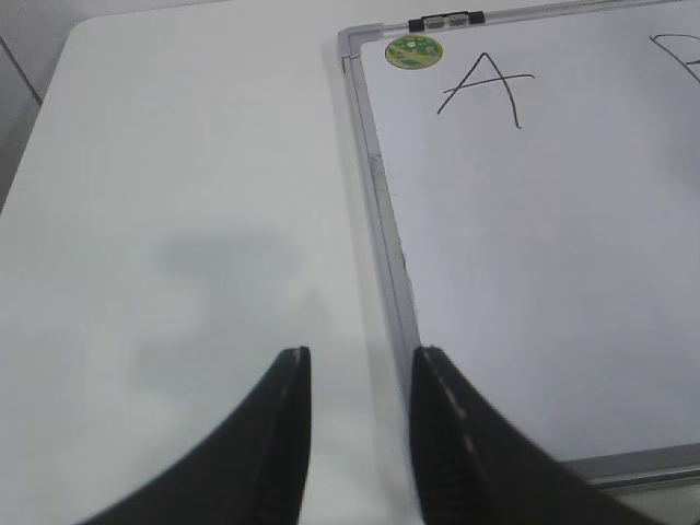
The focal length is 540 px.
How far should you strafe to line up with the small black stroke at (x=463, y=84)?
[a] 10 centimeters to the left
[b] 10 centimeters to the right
[b] 10 centimeters to the right
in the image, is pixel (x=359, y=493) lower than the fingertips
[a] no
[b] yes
[b] yes
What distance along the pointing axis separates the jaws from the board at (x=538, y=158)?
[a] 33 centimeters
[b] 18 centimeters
[a] 33 centimeters
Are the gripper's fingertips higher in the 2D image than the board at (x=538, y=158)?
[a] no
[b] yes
[a] no
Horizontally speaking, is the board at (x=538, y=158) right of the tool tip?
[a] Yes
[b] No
[a] Yes
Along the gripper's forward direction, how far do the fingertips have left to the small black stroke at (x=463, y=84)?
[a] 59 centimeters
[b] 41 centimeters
[b] 41 centimeters
